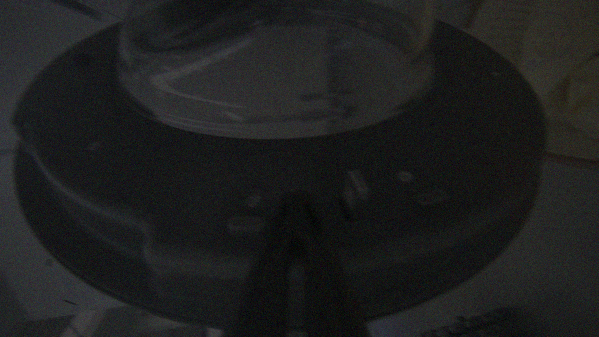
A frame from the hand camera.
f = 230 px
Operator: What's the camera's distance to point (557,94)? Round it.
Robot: Roughly 0.30 m.
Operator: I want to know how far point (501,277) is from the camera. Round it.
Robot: 0.47 m from the camera.
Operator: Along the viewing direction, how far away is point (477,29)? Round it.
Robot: Estimated at 0.35 m.
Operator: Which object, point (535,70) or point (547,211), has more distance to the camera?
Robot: I think point (547,211).
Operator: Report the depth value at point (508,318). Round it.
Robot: Maybe 0.46 m.
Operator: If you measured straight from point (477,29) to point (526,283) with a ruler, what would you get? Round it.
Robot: Roughly 0.47 m.
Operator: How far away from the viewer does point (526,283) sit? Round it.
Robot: Roughly 0.43 m from the viewpoint.
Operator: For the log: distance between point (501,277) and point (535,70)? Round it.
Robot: approx 0.41 m
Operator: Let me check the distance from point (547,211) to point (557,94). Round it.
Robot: ~0.21 m
